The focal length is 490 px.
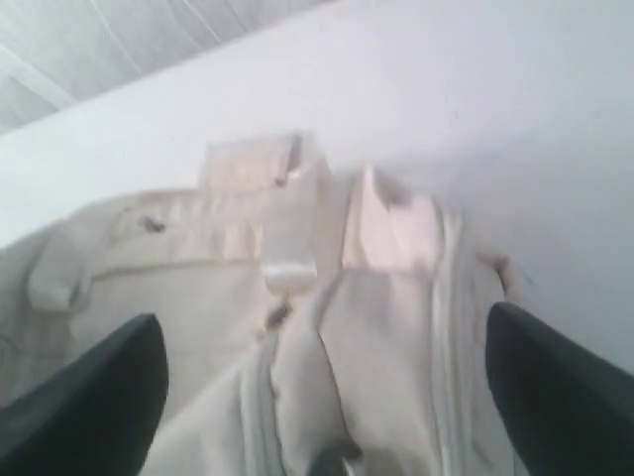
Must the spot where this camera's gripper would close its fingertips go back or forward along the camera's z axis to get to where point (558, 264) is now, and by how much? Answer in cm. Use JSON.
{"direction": "forward", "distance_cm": 22.6}

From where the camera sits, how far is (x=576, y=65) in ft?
1.336

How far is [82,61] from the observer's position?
834mm

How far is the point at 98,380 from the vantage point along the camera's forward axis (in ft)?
0.292

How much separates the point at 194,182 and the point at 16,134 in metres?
0.487

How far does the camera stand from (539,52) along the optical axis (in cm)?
43.0

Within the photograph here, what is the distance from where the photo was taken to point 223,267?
38.8cm

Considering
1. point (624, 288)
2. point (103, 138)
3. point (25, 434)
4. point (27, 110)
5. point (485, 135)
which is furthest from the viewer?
point (27, 110)

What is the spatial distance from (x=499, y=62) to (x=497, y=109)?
0.051 metres

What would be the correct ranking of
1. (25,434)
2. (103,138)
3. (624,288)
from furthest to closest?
(103,138), (624,288), (25,434)

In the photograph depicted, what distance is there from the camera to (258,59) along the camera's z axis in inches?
24.45

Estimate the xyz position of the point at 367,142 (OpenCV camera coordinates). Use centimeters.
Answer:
(5.0, -7.4, 47.7)

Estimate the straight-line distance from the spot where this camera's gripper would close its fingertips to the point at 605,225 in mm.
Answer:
301

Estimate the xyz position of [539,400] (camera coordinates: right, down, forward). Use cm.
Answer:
(4.3, 3.5, 9.5)

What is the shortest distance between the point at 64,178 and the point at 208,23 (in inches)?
12.18

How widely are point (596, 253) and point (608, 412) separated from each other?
0.305m

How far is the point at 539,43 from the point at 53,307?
478mm

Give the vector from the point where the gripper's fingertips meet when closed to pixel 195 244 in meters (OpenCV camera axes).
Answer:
(-0.101, -0.012, 0.283)

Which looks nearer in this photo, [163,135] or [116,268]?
[116,268]

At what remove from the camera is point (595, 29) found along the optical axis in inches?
16.27

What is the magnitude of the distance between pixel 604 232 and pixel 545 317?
0.073 m

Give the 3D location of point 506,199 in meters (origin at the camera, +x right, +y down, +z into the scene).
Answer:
(0.150, -0.014, 0.384)

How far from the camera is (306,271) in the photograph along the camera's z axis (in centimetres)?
31.3

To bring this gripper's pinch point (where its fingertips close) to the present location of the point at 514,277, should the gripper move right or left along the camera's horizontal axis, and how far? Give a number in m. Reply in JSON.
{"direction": "right", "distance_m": 0.140}

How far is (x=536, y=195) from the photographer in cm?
37.5

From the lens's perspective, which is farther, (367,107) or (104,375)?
(367,107)

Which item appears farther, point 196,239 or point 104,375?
point 196,239
